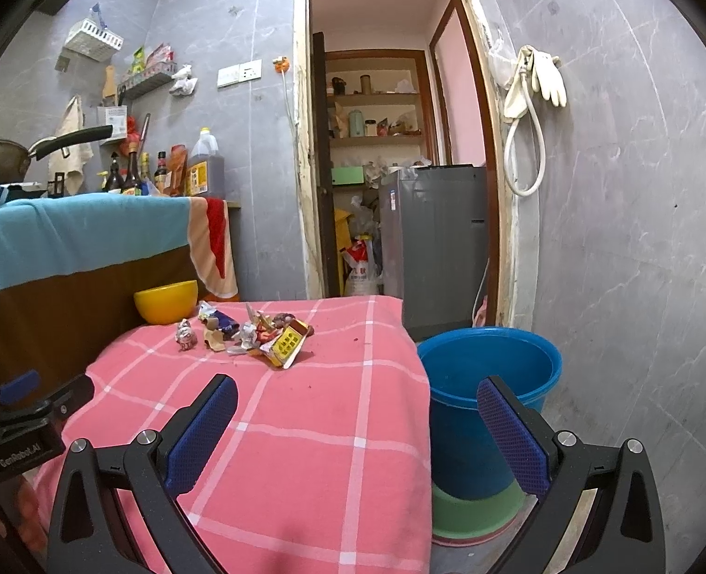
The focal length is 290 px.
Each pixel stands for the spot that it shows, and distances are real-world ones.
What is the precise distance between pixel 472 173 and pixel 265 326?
3.882 ft

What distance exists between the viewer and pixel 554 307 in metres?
0.773

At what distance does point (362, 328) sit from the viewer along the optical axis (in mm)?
361

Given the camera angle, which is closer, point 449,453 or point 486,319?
point 449,453

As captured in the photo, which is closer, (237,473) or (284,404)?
(237,473)

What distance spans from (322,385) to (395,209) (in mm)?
1110

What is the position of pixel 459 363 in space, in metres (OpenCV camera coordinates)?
(0.211, 0.151, 0.526)

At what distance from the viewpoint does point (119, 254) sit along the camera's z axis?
1.132ft

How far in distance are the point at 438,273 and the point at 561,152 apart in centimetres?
76.3

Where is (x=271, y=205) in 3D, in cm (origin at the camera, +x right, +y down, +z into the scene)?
(-25.2, -25.5, 84.1)

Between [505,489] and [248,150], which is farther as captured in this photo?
[248,150]

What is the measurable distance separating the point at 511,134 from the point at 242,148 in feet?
2.728

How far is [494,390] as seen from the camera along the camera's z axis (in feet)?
0.299

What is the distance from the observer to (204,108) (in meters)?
0.746

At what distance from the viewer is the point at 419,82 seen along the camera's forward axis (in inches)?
67.38

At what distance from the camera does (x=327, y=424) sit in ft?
0.690

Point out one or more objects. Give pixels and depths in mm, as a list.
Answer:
- blue bucket [463, 370]: 528 mm

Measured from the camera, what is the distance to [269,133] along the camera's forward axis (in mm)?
784
